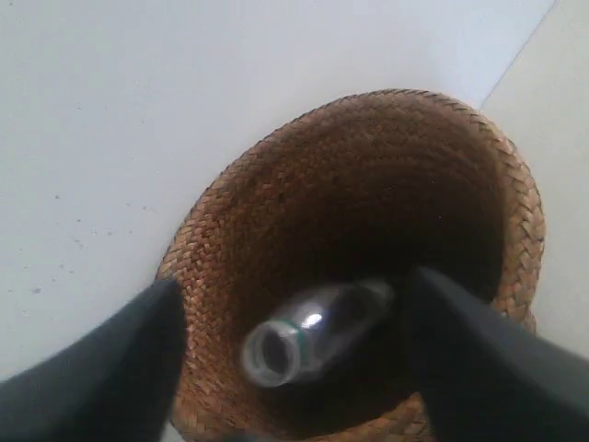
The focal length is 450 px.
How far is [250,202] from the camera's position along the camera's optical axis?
403mm

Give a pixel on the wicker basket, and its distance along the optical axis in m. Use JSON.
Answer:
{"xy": [229, 239], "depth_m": 0.396}

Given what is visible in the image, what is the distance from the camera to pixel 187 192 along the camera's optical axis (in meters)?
0.378

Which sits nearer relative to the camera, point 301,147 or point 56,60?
point 56,60

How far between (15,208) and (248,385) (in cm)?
19.9

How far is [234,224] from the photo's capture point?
1.302 feet

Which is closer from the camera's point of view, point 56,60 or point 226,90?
point 56,60

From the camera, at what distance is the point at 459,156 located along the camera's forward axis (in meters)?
0.317

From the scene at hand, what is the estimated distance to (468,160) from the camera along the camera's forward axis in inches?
12.13

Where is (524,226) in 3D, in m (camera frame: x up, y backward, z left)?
(-0.013, -0.224, -0.114)

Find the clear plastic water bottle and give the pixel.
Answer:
(318, 328)

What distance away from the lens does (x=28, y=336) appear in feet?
1.094

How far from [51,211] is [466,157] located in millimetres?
290

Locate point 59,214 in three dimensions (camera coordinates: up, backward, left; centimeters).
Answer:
(-1.0, -32.5, 16.6)

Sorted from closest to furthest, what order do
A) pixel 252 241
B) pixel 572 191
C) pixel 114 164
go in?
pixel 114 164
pixel 252 241
pixel 572 191

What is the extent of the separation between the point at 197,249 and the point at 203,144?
0.087 m

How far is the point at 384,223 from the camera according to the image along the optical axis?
42.4 centimetres

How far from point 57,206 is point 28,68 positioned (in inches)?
3.69

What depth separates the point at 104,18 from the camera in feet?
1.013
